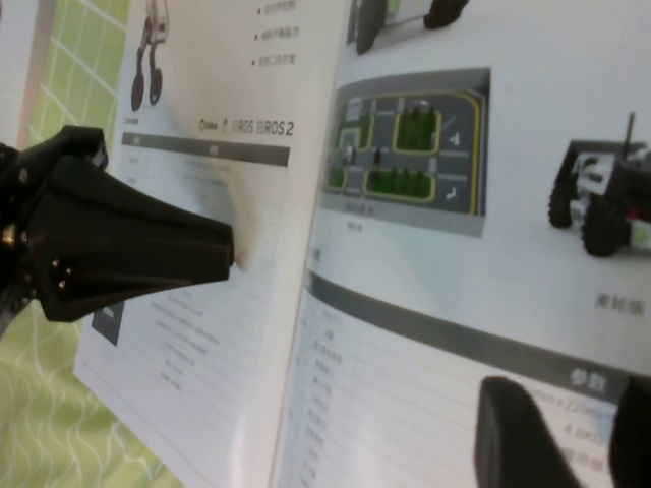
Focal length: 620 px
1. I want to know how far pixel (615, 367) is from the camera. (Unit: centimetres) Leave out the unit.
12.8
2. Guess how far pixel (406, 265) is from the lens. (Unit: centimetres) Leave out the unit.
16.9
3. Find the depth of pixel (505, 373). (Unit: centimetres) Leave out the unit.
14.6
